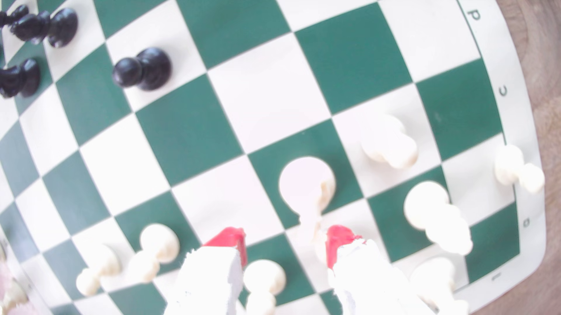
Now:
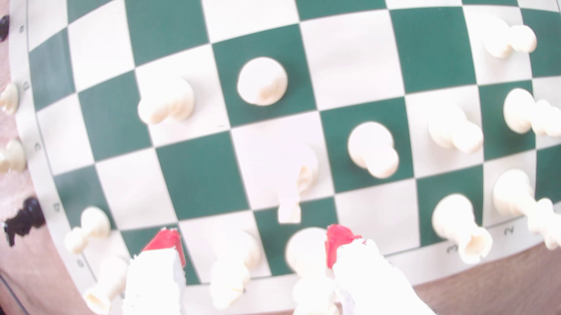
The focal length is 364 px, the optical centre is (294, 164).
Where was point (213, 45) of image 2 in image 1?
[112, 218]
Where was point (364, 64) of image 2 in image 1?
[236, 214]
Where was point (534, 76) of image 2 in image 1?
[444, 159]
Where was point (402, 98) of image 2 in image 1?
[282, 234]
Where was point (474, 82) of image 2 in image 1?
[360, 197]
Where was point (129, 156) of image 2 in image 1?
[92, 298]
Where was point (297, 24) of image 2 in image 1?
[167, 192]
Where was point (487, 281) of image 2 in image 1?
out of view
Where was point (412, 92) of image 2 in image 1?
[290, 227]
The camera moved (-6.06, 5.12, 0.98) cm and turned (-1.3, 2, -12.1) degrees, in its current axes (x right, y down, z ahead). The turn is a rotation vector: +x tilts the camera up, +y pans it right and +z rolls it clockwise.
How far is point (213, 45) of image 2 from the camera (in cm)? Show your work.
Match in image 1: (112, 218)
Lens distortion: too large to triangulate
Estimated depth ~ 13.5 cm
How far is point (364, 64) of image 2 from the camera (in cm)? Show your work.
Match in image 1: (236, 214)
Lens distortion: too large to triangulate
Estimated depth ~ 13.7 cm
